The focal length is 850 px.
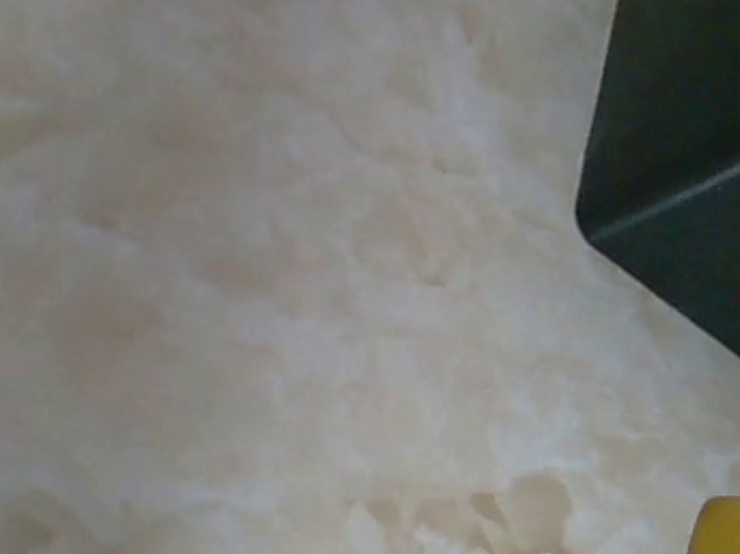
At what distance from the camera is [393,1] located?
1.031 ft

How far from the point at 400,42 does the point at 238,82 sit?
0.076 m

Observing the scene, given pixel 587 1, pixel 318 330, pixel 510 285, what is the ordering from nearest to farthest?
pixel 318 330
pixel 510 285
pixel 587 1

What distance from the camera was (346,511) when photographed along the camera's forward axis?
0.231m

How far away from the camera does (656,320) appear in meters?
0.335

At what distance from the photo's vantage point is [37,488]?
187 mm

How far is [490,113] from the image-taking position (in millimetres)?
323

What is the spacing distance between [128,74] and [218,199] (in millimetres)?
45

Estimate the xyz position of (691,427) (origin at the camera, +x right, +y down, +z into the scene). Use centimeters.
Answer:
(11.4, 5.4, 32.5)

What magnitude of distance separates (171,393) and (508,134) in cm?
17.2

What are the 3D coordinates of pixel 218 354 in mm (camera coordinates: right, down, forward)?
(-40, 21, 225)

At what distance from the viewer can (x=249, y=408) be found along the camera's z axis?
8.84 inches

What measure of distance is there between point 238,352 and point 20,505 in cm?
6.9

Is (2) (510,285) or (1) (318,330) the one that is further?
(2) (510,285)

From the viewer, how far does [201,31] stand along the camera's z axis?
25.8 centimetres

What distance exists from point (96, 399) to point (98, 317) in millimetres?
21

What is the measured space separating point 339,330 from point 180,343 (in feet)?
0.167

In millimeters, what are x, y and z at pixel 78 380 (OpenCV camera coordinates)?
(-71, 25, 200)

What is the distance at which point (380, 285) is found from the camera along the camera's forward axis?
264 mm

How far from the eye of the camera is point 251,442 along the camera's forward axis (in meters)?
0.222

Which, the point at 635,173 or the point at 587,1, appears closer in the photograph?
the point at 635,173

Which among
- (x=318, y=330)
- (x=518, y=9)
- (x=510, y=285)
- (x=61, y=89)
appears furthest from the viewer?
(x=518, y=9)
